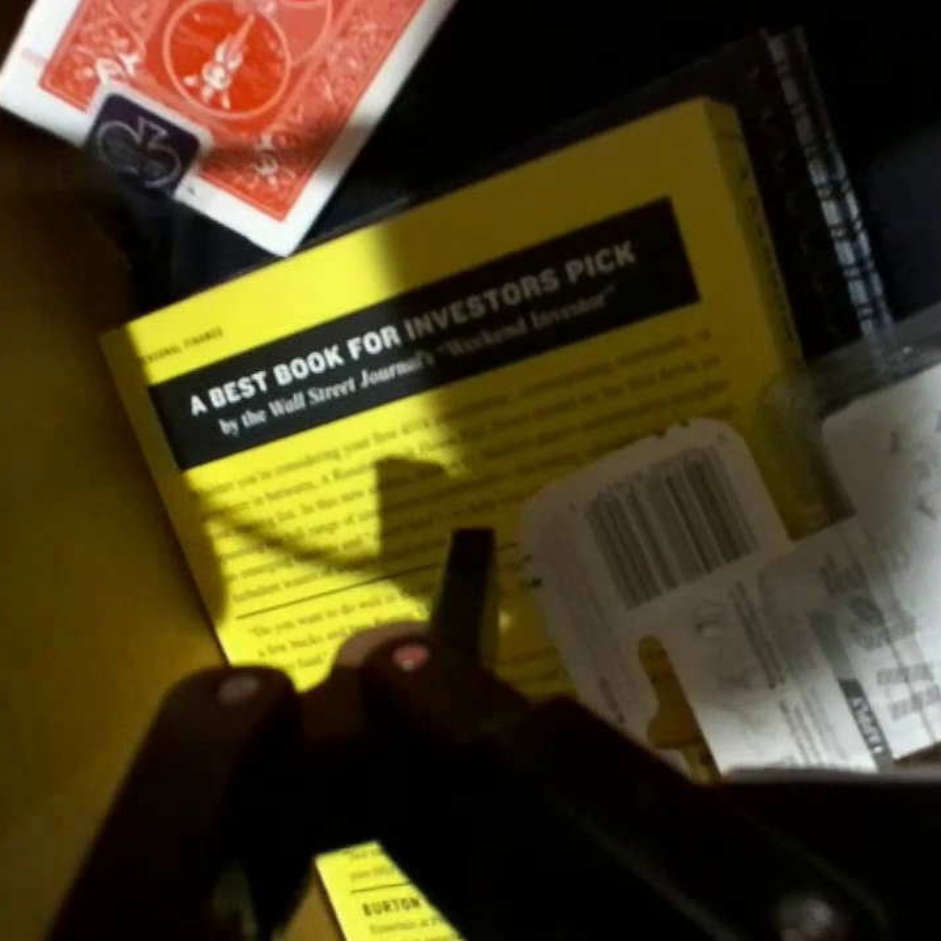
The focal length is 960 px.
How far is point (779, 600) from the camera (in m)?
0.185
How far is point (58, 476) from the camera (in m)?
0.190
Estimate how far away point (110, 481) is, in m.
0.203
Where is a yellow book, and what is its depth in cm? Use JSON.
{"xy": [387, 383], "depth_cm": 19.5}
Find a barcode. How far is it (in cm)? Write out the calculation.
Location: (665, 520)
Opposite edges: (602, 556), (735, 494)
Apparent size = √((735 - 602)² + (556 - 494)²) = 147 px
True size ≈ 2.9 cm
Distance from the camera = focal length × true size / apparent size = 960 × 2.9 / 147 = 18.9 cm
